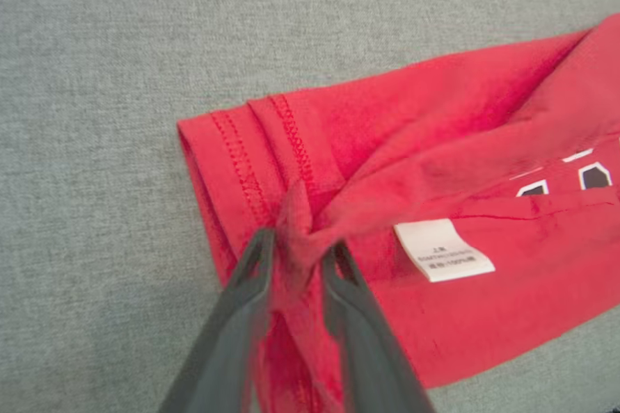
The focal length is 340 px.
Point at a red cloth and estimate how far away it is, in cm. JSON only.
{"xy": [412, 144], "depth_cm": 14.8}
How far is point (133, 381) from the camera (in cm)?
11.7
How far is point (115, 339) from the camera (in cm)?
11.6
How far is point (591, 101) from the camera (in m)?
0.176
